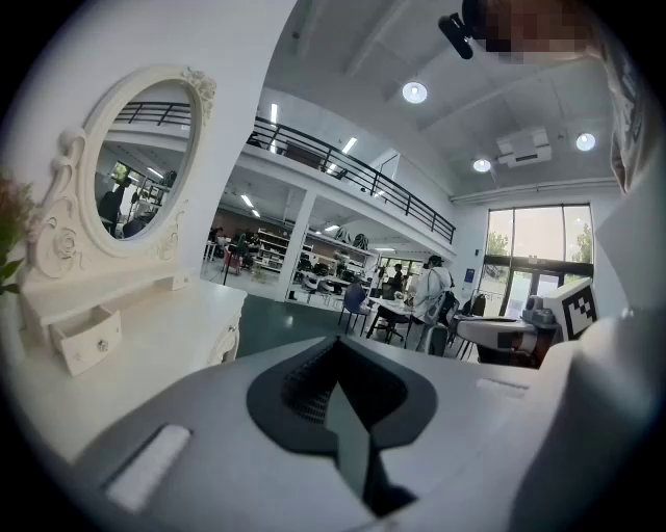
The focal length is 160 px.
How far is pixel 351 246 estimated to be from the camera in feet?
11.385

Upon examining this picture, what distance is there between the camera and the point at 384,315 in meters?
2.364

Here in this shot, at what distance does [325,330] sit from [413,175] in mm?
5000

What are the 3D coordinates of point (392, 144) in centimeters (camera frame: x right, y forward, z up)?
(166.2, 375.0, 340.4)

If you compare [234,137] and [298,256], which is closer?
[234,137]

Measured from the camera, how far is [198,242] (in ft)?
2.854

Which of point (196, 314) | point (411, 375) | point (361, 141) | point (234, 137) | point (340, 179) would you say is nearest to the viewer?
point (411, 375)

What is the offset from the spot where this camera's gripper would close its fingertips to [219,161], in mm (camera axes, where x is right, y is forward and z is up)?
(-741, 646, 695)

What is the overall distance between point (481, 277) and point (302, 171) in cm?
608.2

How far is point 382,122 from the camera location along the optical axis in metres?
3.378

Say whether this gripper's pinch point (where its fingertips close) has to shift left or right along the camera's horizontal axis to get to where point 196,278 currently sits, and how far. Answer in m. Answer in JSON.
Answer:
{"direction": "left", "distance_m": 0.798}

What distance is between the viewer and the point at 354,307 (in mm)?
2731

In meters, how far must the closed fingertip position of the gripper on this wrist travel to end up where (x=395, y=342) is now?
3.170

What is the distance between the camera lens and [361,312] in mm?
2728

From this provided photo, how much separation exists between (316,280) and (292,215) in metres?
2.395

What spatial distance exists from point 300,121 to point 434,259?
5.042m

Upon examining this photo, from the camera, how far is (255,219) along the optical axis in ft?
15.858

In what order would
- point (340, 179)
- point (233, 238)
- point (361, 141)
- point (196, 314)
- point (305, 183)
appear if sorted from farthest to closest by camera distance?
point (233, 238), point (361, 141), point (340, 179), point (305, 183), point (196, 314)

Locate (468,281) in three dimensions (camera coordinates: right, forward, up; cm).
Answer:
(459.1, 442.5, -63.3)

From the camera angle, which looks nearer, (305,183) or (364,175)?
(305,183)

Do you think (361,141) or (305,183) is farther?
(361,141)

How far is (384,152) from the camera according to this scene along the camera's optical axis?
414.8 cm

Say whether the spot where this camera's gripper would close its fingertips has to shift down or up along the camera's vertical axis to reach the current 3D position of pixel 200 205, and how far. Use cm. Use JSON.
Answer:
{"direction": "up", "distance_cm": 39.7}

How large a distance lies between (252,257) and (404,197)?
481.8 cm

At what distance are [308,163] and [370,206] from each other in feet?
5.484

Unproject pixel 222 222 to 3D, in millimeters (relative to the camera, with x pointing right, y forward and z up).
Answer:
(-3767, 4507, 1335)

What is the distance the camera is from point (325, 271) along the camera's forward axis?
11.427ft
